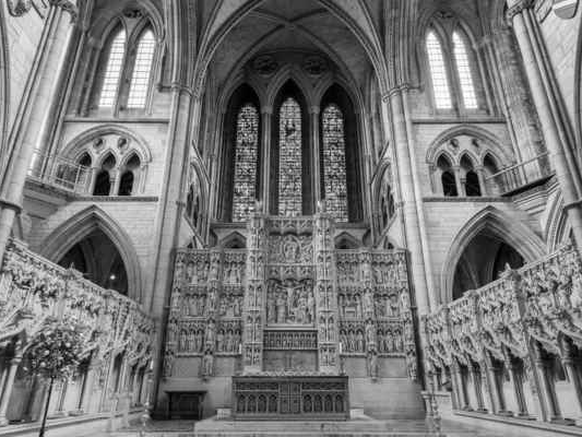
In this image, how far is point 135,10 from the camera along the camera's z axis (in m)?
21.5

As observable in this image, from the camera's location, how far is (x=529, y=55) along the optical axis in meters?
9.12

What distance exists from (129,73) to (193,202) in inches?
284

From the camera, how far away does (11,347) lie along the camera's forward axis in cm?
819

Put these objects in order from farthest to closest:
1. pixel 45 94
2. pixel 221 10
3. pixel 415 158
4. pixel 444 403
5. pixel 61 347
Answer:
pixel 221 10 → pixel 415 158 → pixel 444 403 → pixel 45 94 → pixel 61 347

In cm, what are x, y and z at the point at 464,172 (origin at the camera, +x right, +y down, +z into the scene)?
(754, -201, 1814)

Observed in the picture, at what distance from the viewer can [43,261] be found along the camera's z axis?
28.4 ft

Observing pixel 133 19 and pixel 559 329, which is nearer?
pixel 559 329

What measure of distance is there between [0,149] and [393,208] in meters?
15.7

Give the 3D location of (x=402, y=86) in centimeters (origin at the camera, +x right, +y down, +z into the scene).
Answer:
(498, -588, 1866)

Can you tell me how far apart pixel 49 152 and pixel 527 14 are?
57.3 ft

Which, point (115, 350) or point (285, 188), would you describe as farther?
point (285, 188)

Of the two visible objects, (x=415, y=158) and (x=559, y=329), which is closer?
(x=559, y=329)

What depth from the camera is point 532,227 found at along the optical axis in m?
15.8

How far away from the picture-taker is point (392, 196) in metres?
19.8

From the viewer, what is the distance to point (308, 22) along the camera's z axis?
25458 millimetres

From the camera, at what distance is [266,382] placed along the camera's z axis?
12.0 m

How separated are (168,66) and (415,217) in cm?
1372

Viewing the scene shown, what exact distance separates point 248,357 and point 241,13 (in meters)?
16.8

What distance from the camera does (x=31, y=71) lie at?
342 inches

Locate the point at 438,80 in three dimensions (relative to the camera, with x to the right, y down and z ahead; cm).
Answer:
(705, -660, 1997)

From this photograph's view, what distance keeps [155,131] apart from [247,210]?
8.47 m

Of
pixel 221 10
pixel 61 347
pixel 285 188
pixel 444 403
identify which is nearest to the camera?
pixel 61 347
